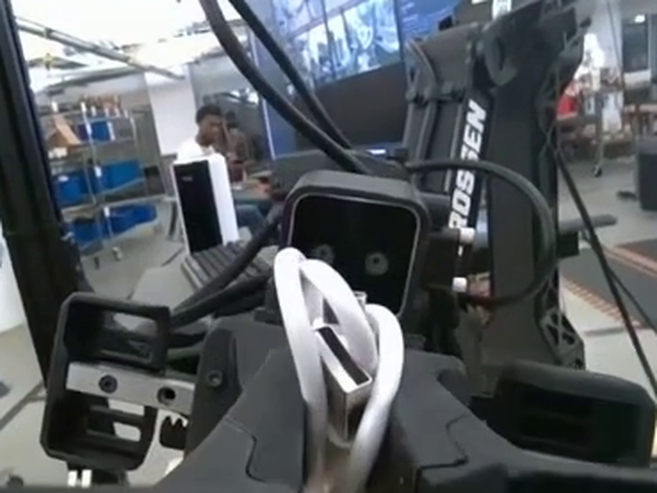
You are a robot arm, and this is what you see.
- For pixel (x=349, y=205) and pixel (x=643, y=221), whose distance to the camera is larger?
- Pixel (x=643, y=221)
- Estimate depth: pixel (x=170, y=86). Roughly is fine.
- 4818mm
- which is deeper pixel (x=367, y=105) or pixel (x=148, y=355)
- Pixel (x=367, y=105)
